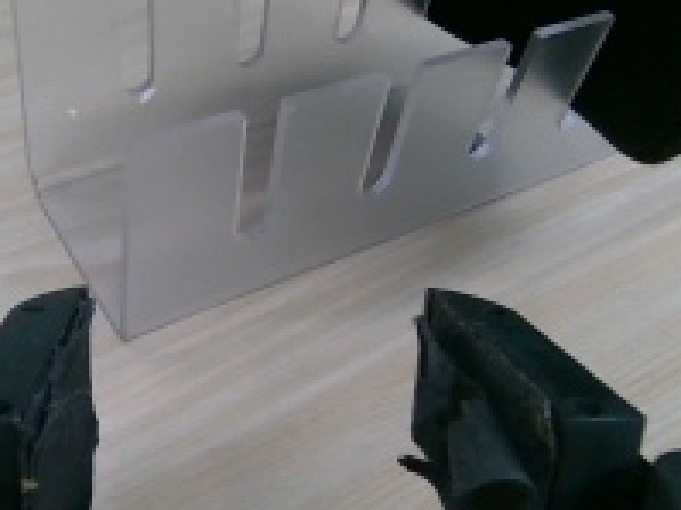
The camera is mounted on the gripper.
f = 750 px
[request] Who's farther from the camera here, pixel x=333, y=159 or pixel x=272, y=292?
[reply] pixel x=272, y=292
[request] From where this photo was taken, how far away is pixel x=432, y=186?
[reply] 22.9 cm
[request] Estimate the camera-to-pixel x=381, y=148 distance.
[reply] 21.2 cm
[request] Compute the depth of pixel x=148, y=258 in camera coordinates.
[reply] 16.9 cm
